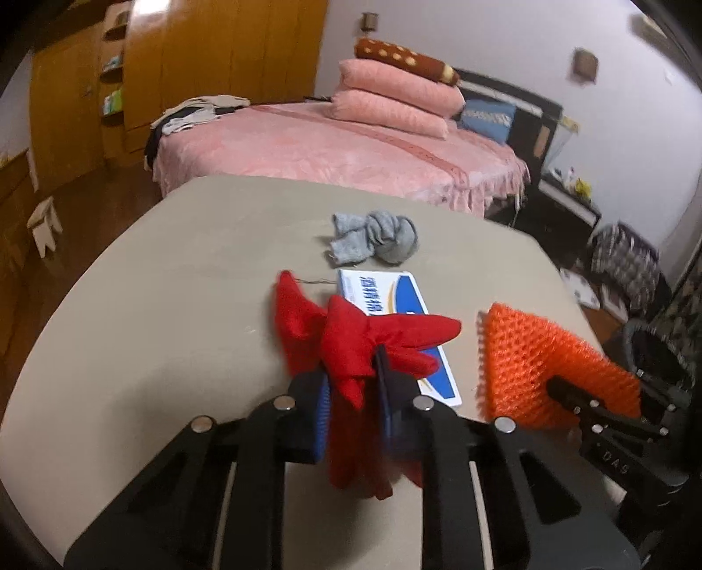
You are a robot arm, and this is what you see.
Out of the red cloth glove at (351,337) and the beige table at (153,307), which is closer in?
the red cloth glove
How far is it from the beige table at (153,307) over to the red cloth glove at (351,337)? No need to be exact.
~16 cm
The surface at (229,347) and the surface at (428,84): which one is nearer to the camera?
the surface at (229,347)
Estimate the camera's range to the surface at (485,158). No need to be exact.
~114 cm
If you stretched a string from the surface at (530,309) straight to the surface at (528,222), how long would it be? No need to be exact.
~167 cm
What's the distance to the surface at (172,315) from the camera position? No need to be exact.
~17 cm
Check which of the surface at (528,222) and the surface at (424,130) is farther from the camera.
the surface at (528,222)
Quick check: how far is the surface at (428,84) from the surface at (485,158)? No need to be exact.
~47 cm
